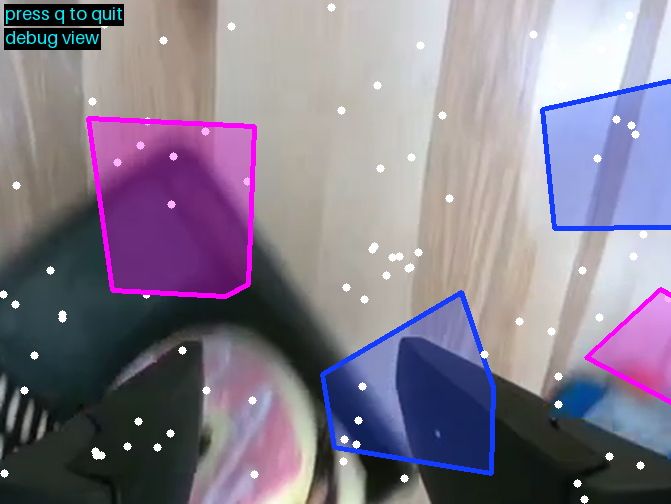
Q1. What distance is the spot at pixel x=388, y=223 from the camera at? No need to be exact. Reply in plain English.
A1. Depth: 23 cm.

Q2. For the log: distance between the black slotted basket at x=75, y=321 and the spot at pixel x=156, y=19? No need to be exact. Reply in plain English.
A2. 11 cm

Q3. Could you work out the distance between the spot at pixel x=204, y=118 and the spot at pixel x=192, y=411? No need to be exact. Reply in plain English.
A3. approx 13 cm

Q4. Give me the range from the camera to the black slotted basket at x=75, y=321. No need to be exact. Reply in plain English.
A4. Roughly 19 cm.

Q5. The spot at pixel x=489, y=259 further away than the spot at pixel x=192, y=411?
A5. yes

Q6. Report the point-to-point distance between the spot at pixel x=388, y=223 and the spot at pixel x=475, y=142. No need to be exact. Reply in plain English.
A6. Around 5 cm.

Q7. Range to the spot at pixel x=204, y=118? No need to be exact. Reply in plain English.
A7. 19 cm, roughly.

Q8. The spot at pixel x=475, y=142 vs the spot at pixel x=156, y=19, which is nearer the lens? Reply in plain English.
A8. The spot at pixel x=156, y=19 is the nearer one.

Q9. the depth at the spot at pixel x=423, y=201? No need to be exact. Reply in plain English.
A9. It's roughly 24 cm from the lens.

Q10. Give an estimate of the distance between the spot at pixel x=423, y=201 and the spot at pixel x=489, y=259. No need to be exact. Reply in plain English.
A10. Close to 5 cm.

